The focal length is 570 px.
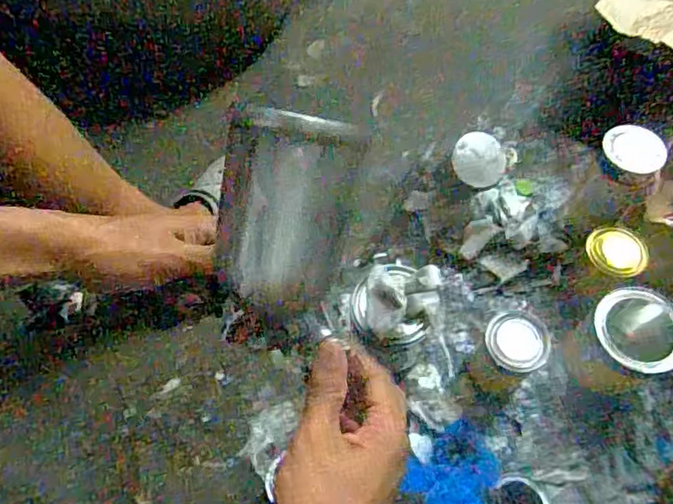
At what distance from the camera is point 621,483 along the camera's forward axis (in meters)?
0.702

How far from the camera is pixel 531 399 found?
2.520ft

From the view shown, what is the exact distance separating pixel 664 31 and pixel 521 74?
20.7 centimetres

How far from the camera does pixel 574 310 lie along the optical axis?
796 mm

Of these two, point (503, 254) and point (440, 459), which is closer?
point (440, 459)

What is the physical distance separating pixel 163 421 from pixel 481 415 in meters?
0.423

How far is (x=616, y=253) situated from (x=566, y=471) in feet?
0.918

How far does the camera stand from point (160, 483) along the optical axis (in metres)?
0.724

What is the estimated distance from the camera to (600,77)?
0.880m

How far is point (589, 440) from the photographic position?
0.735 metres

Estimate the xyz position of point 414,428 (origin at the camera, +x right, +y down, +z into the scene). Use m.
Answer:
(0.101, 0.229, 0.737)

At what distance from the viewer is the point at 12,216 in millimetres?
369

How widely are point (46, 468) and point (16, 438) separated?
5.4cm

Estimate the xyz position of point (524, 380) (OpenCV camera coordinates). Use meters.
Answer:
(0.256, 0.176, 0.778)

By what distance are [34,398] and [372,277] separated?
0.462 m

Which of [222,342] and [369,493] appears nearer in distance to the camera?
[369,493]

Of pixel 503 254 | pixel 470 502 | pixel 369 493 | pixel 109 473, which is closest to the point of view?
pixel 369 493

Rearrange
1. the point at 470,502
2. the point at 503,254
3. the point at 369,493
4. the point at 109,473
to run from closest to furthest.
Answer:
the point at 369,493, the point at 470,502, the point at 109,473, the point at 503,254

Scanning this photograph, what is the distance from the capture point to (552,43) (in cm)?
91.7

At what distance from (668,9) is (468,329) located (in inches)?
21.78

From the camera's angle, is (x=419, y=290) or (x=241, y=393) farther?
(x=241, y=393)

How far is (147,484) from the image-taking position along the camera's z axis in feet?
2.367

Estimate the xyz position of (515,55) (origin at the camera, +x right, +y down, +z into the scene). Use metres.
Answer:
(0.299, -0.327, 0.949)
